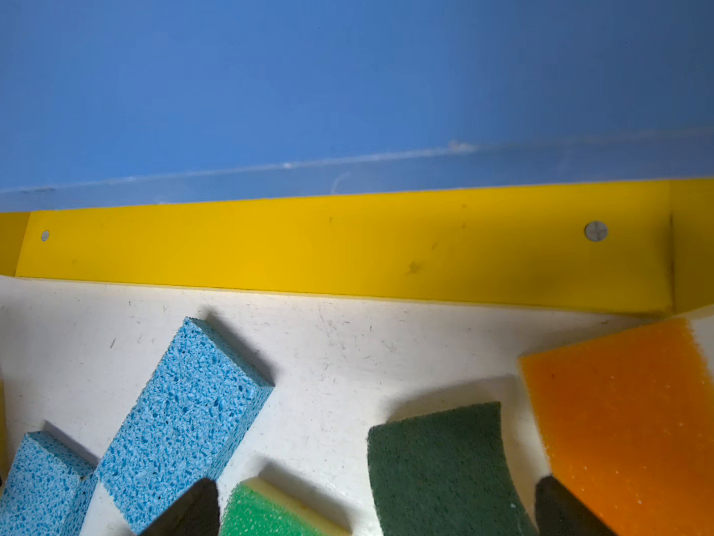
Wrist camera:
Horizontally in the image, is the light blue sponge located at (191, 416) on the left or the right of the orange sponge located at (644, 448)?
Left.

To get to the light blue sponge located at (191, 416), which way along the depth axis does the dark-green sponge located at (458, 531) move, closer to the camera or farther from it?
Farther.

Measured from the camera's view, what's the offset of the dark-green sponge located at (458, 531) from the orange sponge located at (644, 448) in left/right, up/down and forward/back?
Left by 73 millimetres; down by 38 millimetres; forward by 11 millimetres.

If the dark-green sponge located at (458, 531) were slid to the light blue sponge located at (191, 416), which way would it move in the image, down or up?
Up.

